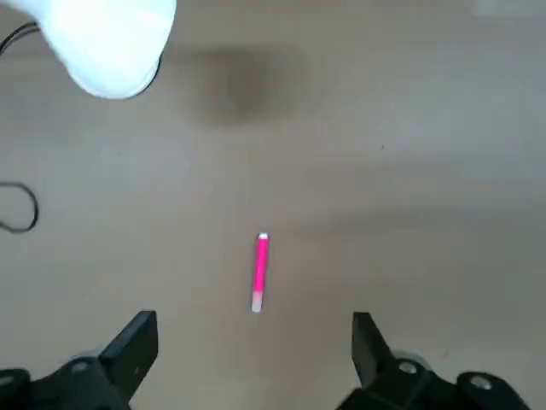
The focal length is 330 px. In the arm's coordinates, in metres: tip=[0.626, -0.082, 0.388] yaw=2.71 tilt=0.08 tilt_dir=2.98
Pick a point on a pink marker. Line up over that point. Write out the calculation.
Pink marker: at (262, 247)
Where the gripper would land: (255, 215)
Offset right in the image: about 0.011 m
Offset up in the image: about -0.051 m
Image right, in the arm's axes = (cos(yaw), sin(yaw)) = (cos(2.71), sin(2.71)) = (-0.908, 0.418)
Image up, in the arm's axes = (-sin(yaw), cos(yaw)) = (-0.418, -0.908)
Move = offset right * image right + offset up * image up = 0.011 * (-0.908, 0.418) + (-0.051) * (-0.418, -0.908) = (0.011, 0.051) m
New position = tip + move = (0.626, -0.082) + (0.011, 0.051) = (0.637, -0.031) m
Distance to move = sqrt(0.011^2 + 0.051^2) = 0.052 m
Lined up before moving (within 0.02 m)? 0.052 >= 0.02, so no
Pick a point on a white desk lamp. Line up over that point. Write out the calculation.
White desk lamp: at (108, 43)
Where the gripper would land: (255, 215)
Offset right in the image: about -0.101 m
Offset up in the image: about 0.160 m
Image right, in the arm's axes = (cos(yaw), sin(yaw)) = (cos(2.71), sin(2.71)) = (-0.908, 0.418)
Image up, in the arm's axes = (-sin(yaw), cos(yaw)) = (-0.418, -0.908)
Move = offset right * image right + offset up * image up = -0.101 * (-0.908, 0.418) + 0.160 * (-0.418, -0.908) = (0.025, -0.187) m
New position = tip + move = (0.626, -0.082) + (0.025, -0.187) = (0.651, -0.269) m
Distance to move = sqrt(0.025^2 + (-0.187)^2) = 0.189 m
Lined up before moving (within 0.02 m)? 0.189 >= 0.02, so no
